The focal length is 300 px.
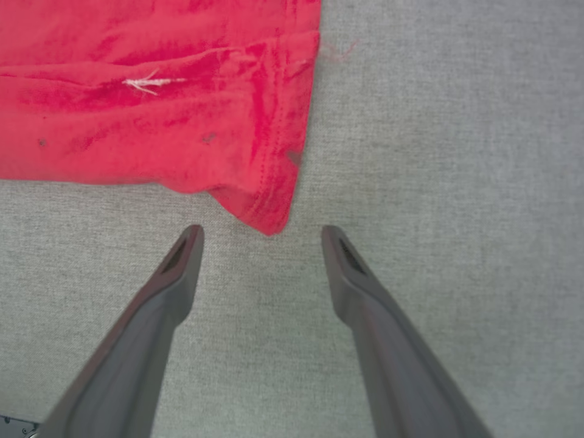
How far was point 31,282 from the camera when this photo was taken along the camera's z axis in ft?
0.456

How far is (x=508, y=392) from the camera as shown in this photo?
6.03 inches

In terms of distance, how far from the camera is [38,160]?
0.403 feet

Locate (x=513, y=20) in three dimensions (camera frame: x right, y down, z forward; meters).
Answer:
(0.108, -0.097, 0.150)

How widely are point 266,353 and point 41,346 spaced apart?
12.1 centimetres

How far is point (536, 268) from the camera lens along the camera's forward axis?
0.149 m

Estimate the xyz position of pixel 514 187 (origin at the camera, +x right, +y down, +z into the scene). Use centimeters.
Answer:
(10.3, -1.5, 14.7)

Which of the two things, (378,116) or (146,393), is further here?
(378,116)

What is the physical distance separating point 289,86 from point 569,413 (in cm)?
21.1

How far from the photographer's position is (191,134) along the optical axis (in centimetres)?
12.6

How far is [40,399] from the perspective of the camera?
0.485 feet

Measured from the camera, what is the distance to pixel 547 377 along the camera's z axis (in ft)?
0.503

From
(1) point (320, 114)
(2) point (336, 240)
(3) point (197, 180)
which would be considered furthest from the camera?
(1) point (320, 114)

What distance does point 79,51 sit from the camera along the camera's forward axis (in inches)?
5.27

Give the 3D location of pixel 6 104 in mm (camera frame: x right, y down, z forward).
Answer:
(-141, -57, 127)

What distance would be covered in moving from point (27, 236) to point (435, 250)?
0.205 meters

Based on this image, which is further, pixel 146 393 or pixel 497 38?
pixel 497 38

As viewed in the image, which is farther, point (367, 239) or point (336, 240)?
point (367, 239)

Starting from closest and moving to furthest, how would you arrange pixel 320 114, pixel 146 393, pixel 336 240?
pixel 146 393 → pixel 336 240 → pixel 320 114

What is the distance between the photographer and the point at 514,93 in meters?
0.148

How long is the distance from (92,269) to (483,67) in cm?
21.6

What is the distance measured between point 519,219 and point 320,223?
0.093 m

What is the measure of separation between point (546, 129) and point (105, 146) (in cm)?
20.5
